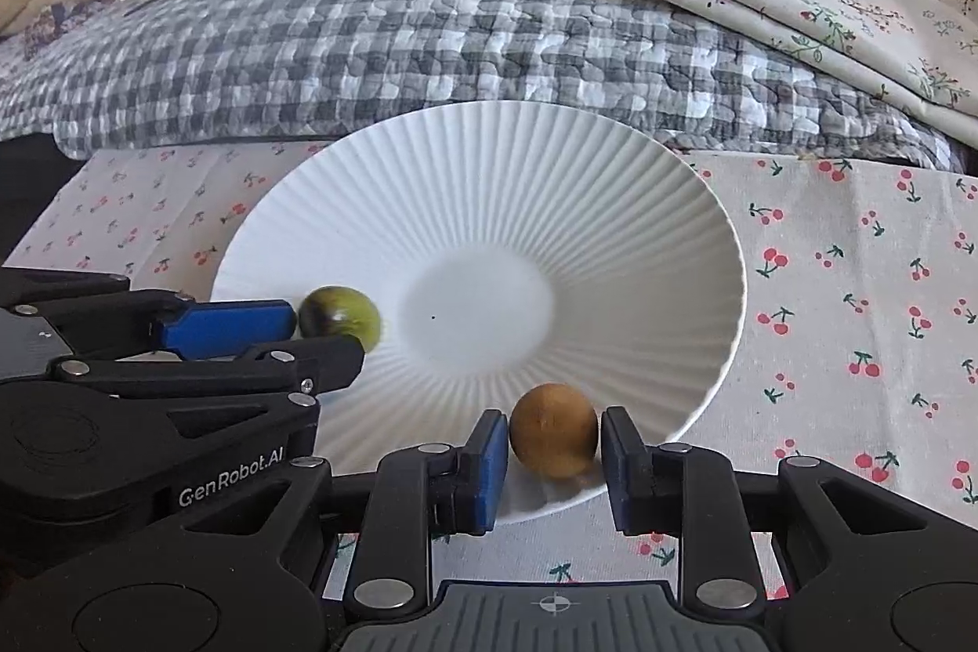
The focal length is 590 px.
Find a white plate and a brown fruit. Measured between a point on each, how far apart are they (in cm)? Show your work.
White plate: pixel (523, 244), depth ≈ 27.4 cm
Brown fruit: pixel (553, 428), depth ≈ 13.4 cm
Offset in the image plane ≈ 5.4 cm
Depth offset = 27.4 - 13.4 = 14.0 cm
Distance = sqrt(offset in the image plane^2 + depth offset^2) = sqrt(5.4^2 + 14.0^2) = 15.0 cm
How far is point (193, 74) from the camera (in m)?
0.376
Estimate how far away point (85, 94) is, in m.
0.405
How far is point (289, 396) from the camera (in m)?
0.137
